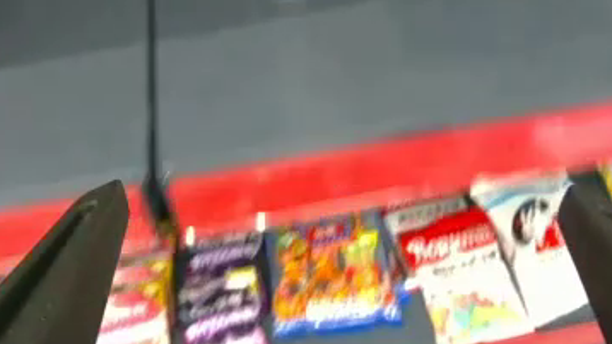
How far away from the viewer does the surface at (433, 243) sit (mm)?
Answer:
719 mm
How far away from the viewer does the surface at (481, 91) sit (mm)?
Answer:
375 mm
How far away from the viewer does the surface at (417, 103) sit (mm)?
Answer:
373 mm
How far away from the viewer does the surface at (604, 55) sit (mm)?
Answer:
387 mm
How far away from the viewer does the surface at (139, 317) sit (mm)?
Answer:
702 mm
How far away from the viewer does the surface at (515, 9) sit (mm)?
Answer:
427 mm
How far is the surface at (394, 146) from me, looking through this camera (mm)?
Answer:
354 mm
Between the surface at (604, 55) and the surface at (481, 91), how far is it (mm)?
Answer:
92 mm
